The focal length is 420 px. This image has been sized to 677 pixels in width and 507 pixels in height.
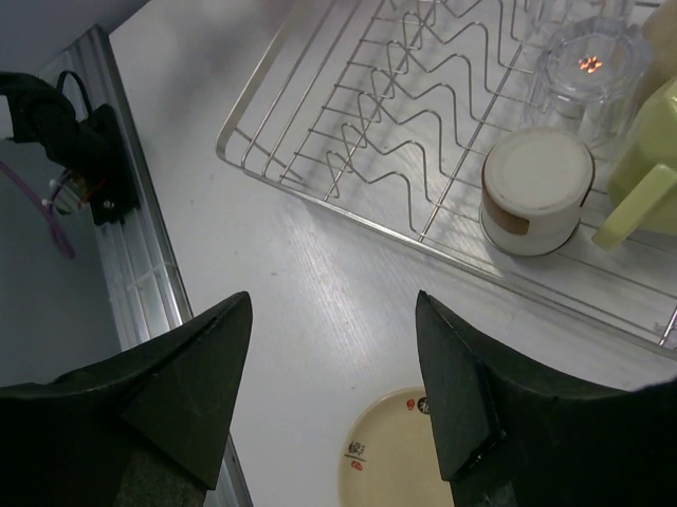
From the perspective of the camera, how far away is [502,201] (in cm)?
26.9

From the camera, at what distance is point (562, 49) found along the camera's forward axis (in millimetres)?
282

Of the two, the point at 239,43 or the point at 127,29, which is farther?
the point at 127,29

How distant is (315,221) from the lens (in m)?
0.447

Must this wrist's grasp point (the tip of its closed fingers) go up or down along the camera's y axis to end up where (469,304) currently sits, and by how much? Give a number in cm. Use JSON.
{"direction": "down", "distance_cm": 2.9}

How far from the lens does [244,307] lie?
13.8 cm

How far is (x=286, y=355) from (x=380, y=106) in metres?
0.279

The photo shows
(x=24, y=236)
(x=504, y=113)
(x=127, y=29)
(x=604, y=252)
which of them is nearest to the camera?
(x=604, y=252)

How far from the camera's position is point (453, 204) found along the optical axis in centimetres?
39.2

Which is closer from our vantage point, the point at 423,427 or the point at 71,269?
the point at 423,427

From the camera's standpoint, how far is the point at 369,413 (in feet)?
1.175

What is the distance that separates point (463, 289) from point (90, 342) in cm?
45.9

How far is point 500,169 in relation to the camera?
0.903 ft

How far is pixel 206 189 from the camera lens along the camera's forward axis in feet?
1.697

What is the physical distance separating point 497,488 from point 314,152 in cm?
42.9

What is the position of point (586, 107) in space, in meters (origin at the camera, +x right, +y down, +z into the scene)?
(0.158, -0.095, 0.272)

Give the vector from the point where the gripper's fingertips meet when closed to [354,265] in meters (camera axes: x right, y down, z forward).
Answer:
(0.013, -0.004, 0.267)

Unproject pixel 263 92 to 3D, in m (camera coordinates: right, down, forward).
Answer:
(-0.105, -0.202, 0.525)

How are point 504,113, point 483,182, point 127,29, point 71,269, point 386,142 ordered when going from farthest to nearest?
point 127,29 → point 71,269 → point 386,142 → point 504,113 → point 483,182

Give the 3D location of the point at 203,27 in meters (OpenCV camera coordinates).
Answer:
(-0.211, -0.330, 0.608)

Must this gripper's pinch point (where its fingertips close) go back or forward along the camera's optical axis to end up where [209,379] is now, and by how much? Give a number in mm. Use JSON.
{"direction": "back", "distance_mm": 45}

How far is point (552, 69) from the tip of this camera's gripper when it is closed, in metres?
0.244

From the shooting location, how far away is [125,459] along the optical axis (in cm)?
6.7

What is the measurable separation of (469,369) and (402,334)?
0.998 ft

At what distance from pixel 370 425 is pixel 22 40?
2.690 feet

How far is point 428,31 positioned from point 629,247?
0.305 metres

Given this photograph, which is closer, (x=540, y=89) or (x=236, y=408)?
(x=540, y=89)
